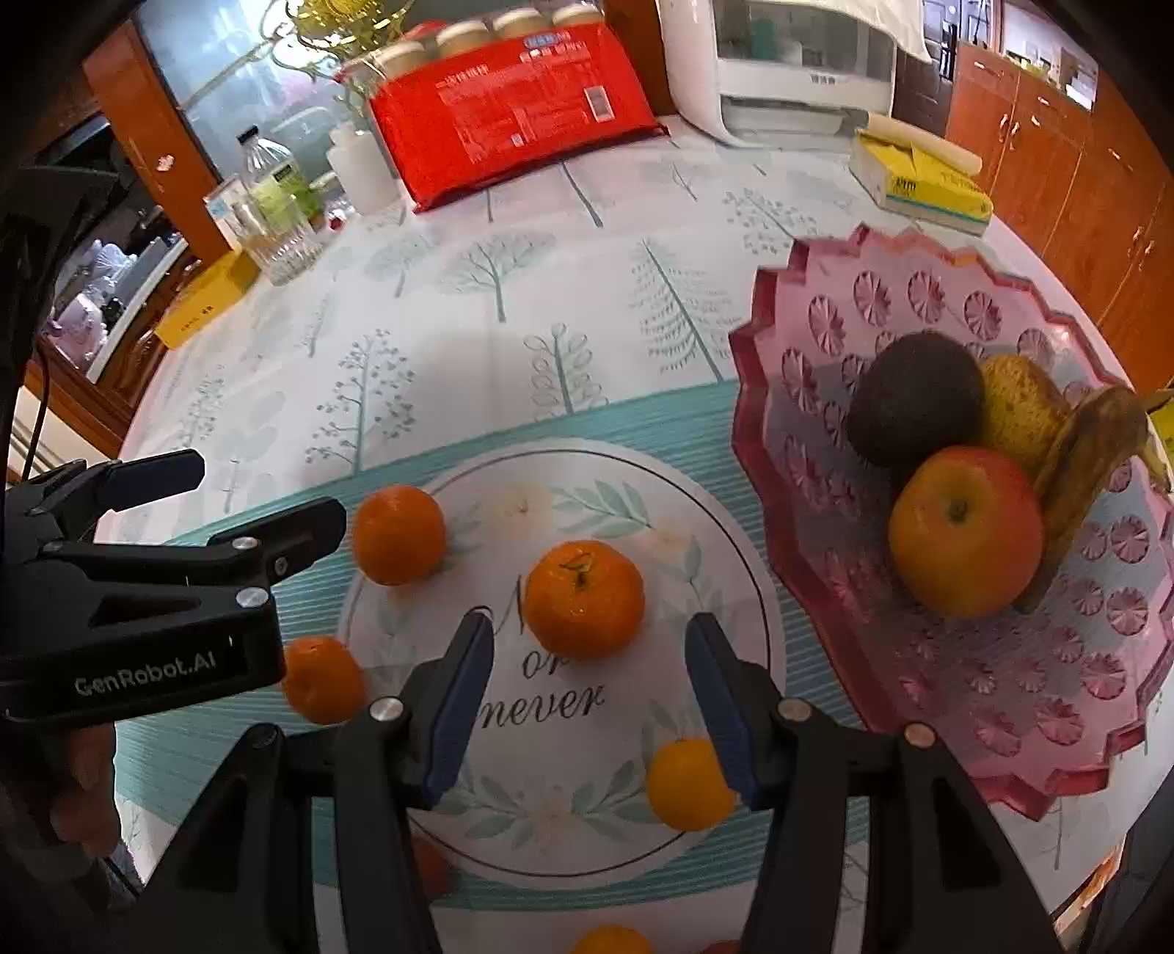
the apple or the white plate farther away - the white plate
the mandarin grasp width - 4.4 cm
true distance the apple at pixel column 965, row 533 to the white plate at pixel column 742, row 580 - 9.4 cm
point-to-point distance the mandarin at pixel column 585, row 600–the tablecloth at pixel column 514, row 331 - 18.5 cm
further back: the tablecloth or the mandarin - the tablecloth
